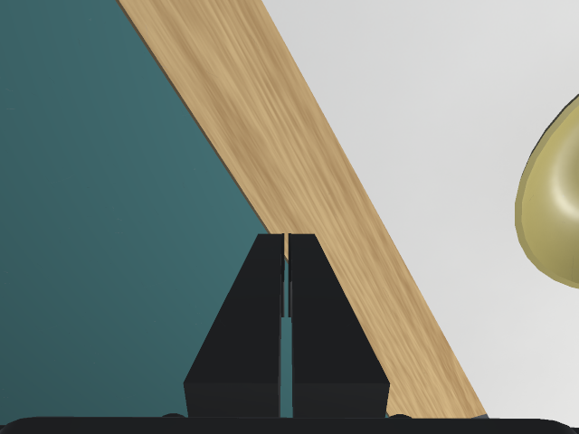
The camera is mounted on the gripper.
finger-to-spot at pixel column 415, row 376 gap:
223 millimeters.
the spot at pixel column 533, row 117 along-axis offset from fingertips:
97 millimeters.
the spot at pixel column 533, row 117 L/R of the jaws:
Right.
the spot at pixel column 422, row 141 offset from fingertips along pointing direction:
97 millimeters.
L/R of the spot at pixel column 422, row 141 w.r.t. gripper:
Right.
